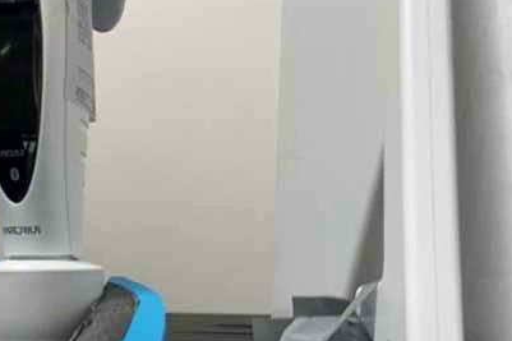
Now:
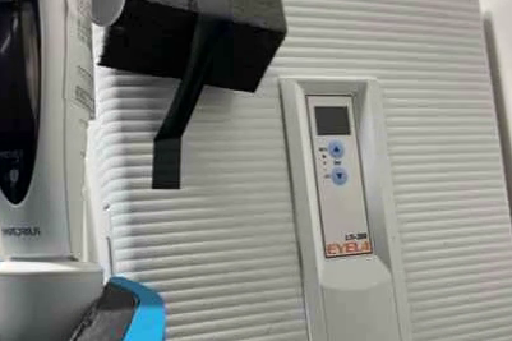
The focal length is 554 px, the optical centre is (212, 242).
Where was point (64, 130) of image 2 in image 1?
moved
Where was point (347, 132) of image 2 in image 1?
out of view
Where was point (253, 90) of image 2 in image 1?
out of view
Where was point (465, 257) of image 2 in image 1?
out of view
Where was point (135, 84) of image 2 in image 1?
out of view
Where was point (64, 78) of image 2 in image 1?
moved
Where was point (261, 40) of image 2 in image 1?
out of view
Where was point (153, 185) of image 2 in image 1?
out of view
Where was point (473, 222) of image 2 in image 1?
out of view
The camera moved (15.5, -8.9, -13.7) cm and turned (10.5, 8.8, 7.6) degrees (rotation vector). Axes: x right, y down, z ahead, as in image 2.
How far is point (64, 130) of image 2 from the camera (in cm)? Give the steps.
In image 1: it moved, so can't triangulate
Estimated depth ≈ 11.6 cm
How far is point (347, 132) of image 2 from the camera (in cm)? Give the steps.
In image 1: out of view, so can't triangulate
Estimated depth ≈ 41.0 cm
